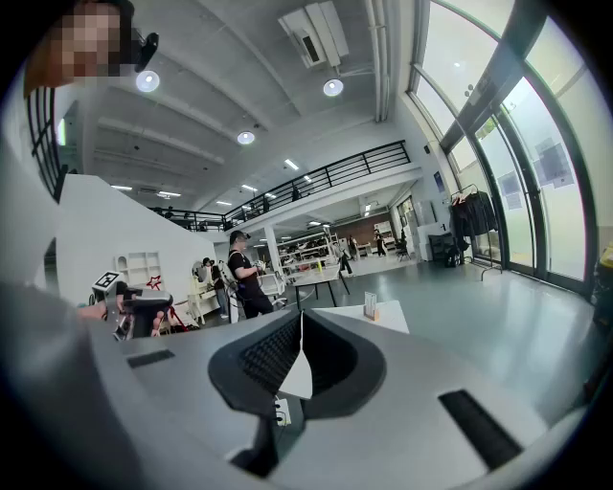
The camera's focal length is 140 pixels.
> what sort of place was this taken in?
it's a big, bright indoor workspace with a high ceiling and an upper balcony.
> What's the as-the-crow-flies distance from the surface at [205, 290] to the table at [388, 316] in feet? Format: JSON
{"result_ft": 13.7}
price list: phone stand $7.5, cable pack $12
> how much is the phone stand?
the phone stand costs $7.5.
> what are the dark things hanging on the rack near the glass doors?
dark clothes
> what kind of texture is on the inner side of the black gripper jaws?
a grid of small bumps
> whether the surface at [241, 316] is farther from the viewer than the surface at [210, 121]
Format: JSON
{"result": false}
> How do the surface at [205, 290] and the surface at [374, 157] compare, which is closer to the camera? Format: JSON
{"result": "surface at [205, 290]"}
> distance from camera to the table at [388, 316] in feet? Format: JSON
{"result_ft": 2.3}
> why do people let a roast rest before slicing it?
resting helps the meat hold on to its juices when it's cut.
